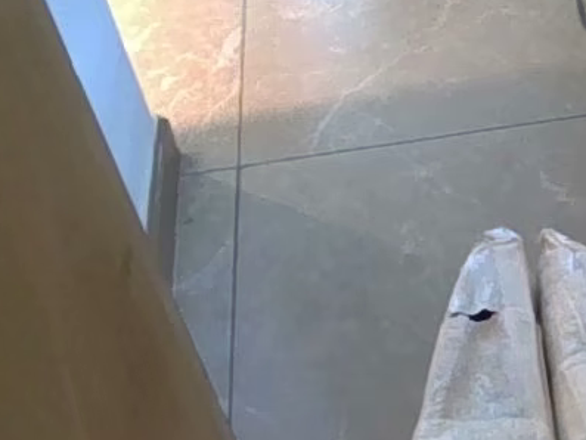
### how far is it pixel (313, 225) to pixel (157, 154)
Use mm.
213 millimeters.

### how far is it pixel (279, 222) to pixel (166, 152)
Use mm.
180 millimeters.

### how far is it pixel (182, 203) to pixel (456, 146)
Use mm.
356 millimeters.

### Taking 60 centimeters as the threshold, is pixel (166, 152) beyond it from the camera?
Yes.

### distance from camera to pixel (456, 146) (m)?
1.237 meters.

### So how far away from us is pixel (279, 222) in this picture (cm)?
119.1 centimeters.

